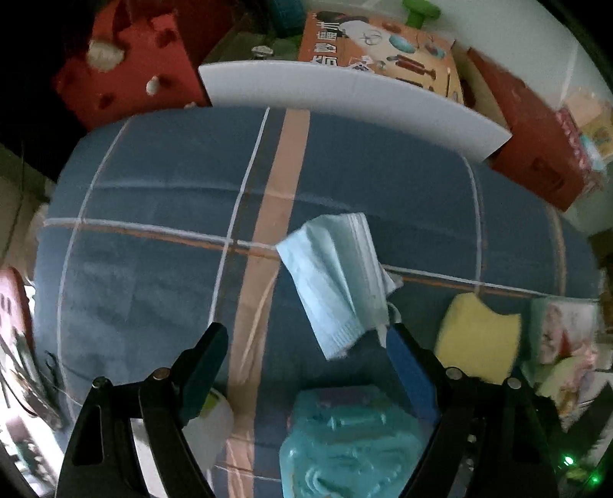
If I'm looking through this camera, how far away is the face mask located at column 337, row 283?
Depth: 14.6 cm.
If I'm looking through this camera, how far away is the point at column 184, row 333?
Depth: 16.5 cm.
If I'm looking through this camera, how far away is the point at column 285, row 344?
Depth: 17.1 cm.
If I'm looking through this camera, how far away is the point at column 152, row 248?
Depth: 17.3 cm.
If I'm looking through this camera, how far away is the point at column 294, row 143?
Depth: 19.8 cm.
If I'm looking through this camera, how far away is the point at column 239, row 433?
Depth: 15.7 cm.
